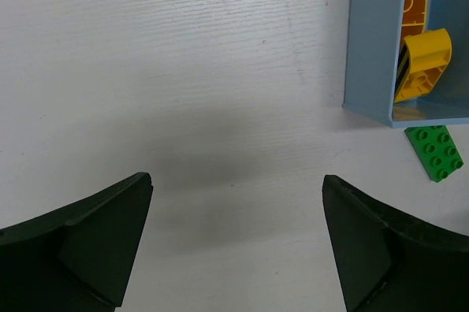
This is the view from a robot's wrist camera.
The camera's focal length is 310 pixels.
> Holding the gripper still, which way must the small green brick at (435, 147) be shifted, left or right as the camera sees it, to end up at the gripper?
left
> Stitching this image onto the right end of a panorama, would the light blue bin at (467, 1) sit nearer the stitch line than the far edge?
no
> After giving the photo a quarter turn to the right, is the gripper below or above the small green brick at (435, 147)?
above
